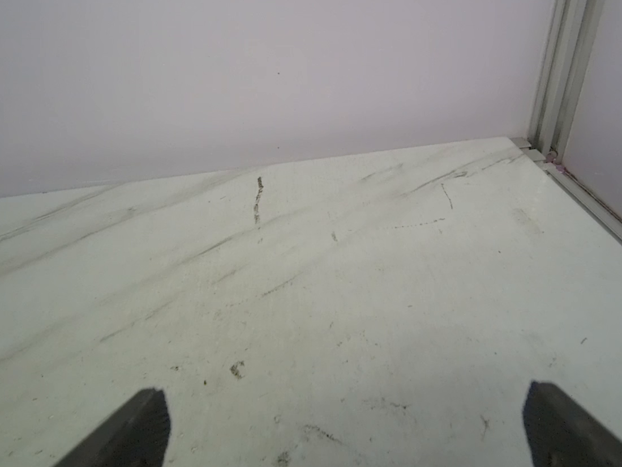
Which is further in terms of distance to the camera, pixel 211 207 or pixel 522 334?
pixel 211 207

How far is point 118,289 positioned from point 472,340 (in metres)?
0.246

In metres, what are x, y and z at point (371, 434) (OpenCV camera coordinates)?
(0.032, 0.093, 0.202)

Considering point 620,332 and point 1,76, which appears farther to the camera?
point 1,76

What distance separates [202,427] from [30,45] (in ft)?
1.156

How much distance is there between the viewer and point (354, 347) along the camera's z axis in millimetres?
238

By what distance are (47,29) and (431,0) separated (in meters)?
0.358

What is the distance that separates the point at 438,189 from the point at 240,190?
0.189 metres

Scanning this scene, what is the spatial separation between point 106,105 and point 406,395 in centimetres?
37.1

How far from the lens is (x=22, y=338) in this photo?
0.272 m

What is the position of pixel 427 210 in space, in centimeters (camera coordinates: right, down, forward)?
(10.2, -2.0, 32.6)

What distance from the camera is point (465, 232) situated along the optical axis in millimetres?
303

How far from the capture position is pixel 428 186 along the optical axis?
0.352 meters

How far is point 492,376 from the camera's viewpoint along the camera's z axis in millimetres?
215

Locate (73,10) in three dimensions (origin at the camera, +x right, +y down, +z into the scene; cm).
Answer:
(-21.1, -18.7, 33.9)

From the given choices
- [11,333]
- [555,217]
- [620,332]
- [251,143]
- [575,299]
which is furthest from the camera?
[251,143]

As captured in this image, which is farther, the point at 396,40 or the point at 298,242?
the point at 396,40

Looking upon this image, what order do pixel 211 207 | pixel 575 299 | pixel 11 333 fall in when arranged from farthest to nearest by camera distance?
1. pixel 211 207
2. pixel 11 333
3. pixel 575 299

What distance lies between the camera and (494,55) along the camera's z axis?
0.380 meters

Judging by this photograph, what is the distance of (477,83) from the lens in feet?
1.302

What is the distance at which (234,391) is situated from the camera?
22.7cm

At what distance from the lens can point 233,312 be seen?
268 mm

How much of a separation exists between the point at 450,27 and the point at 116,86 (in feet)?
1.117
